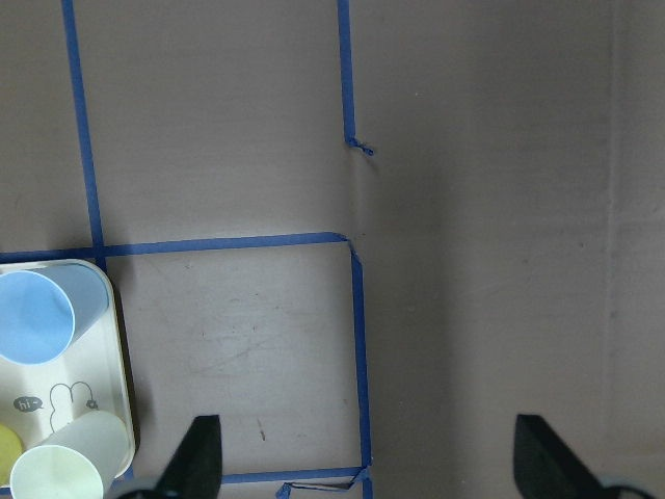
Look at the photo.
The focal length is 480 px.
gripper lateral delta to the cup at column 52, row 304: Left: 0.28 meters.
the cup at column 52, row 304 depth value: 0.45 meters.
